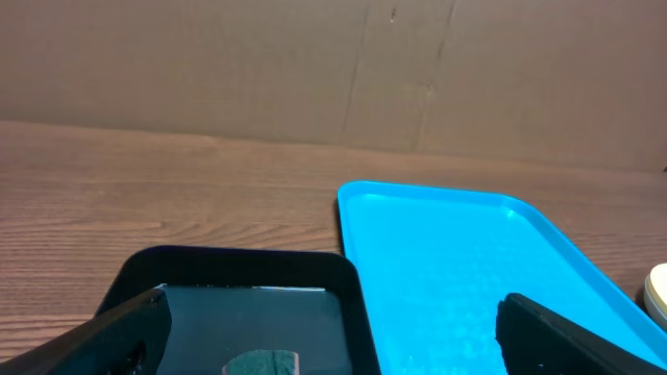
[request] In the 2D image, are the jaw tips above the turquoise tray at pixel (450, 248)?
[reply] No
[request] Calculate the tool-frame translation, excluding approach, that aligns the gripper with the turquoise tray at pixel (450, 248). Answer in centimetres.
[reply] Right 14.0 centimeters, down 17.2 centimeters
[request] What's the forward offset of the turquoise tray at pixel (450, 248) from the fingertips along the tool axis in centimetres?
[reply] 26.4 centimeters
